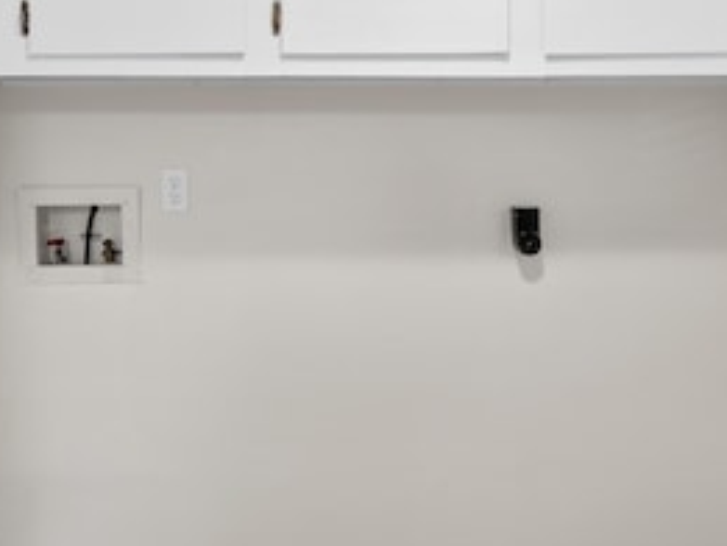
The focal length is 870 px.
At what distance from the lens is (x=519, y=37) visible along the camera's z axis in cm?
198

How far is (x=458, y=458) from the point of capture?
8.04ft

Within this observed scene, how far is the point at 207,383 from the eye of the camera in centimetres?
238

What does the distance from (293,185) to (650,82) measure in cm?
96

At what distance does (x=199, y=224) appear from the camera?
2312 millimetres

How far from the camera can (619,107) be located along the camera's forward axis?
2.34 metres

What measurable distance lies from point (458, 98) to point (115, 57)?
904mm

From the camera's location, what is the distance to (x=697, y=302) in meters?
2.42

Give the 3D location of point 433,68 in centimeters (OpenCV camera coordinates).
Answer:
(16, -48, 198)

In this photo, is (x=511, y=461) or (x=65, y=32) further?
(x=511, y=461)

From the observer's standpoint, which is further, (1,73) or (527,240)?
(527,240)

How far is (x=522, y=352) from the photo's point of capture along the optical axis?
242 cm

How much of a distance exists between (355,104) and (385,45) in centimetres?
35

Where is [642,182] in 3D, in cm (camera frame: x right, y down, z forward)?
(74, -25, 237)

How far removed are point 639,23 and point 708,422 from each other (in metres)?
1.11

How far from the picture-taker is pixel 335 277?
236 cm

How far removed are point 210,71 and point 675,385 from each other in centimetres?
149

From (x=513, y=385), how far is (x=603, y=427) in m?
0.26

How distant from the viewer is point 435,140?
2319 mm

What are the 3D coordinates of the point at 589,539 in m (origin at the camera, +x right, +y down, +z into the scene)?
(0.59, 0.69, 2.49)

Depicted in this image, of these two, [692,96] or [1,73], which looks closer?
[1,73]
